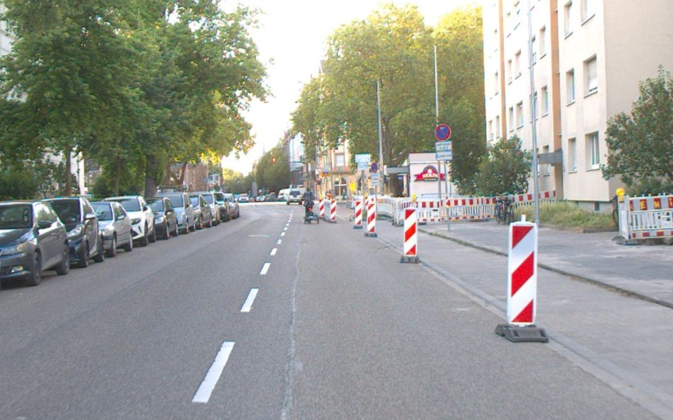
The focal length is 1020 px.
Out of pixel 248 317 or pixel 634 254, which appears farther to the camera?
pixel 634 254

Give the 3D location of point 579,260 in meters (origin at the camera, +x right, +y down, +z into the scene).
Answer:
(4.85, 0.96, 20.38)

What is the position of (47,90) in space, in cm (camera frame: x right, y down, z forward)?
(-1085, -427, 3809)

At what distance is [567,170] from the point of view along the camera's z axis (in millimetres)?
44591

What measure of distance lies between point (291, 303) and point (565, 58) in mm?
32342

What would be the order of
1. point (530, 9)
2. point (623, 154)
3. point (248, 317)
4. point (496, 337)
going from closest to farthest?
point (496, 337)
point (248, 317)
point (623, 154)
point (530, 9)

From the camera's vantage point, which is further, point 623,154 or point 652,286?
point 623,154

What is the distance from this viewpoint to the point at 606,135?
37.1m

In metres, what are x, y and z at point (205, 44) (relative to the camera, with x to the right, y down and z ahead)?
(-7.81, -9.45, 60.59)

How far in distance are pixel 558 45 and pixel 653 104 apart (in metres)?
17.2

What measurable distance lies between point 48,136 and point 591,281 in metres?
26.4

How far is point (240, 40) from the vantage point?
64.9 meters

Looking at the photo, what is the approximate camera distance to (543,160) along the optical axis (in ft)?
149

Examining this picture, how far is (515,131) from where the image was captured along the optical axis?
5972 centimetres

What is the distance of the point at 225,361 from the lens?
371 inches

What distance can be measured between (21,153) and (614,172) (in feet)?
77.7

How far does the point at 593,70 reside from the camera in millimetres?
39908

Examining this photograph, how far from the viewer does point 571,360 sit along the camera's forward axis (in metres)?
9.49

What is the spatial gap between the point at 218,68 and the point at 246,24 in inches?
146

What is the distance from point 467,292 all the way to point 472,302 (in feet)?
5.22

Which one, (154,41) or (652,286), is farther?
(154,41)

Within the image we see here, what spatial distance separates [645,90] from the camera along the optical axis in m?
32.0

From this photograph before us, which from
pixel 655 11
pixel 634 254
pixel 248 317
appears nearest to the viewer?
pixel 248 317
